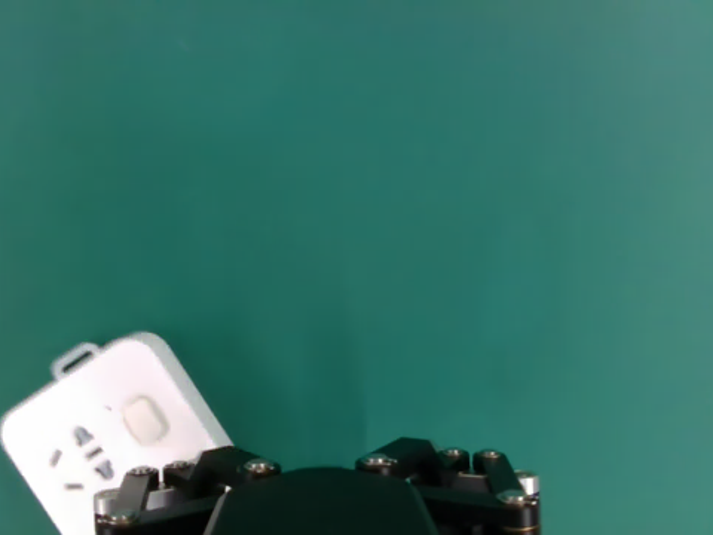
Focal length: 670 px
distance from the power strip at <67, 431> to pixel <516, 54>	247 mm.
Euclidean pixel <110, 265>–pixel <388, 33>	159 mm.
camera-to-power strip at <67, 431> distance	268 mm.
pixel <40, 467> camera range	269 mm.
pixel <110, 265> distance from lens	294 mm.
